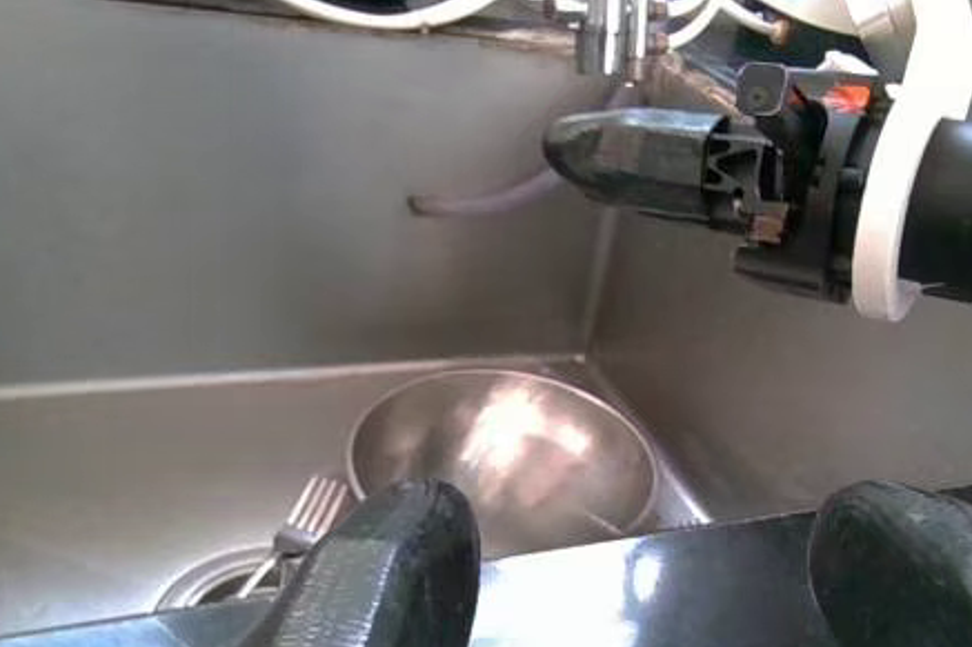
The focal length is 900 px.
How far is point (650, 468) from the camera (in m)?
0.530
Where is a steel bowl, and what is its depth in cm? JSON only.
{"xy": [552, 470], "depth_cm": 54.9}
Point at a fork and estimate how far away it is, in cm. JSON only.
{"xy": [321, 503], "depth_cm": 48.5}
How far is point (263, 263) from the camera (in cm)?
52.0
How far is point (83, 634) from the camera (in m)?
0.120
